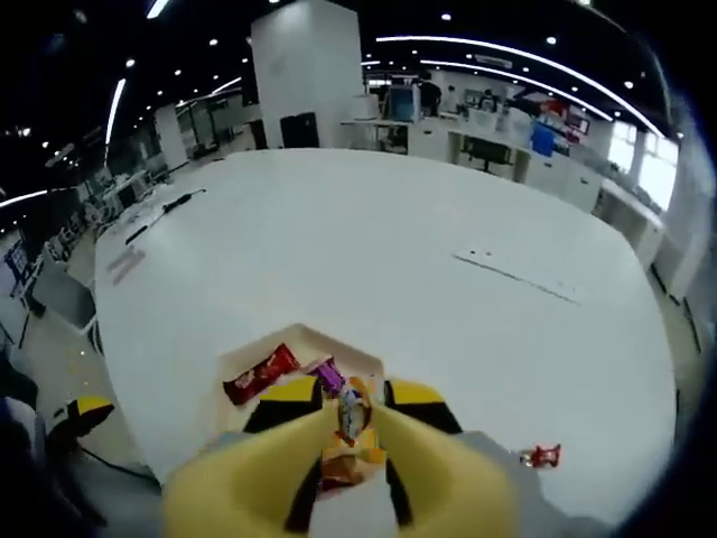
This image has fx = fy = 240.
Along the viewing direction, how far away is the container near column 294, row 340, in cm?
28
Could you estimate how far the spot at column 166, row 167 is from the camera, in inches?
149
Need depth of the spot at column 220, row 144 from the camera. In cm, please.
459
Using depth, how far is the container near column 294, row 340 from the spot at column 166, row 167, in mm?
6124
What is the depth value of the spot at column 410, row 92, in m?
1.65
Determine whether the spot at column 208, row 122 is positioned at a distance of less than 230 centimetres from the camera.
No
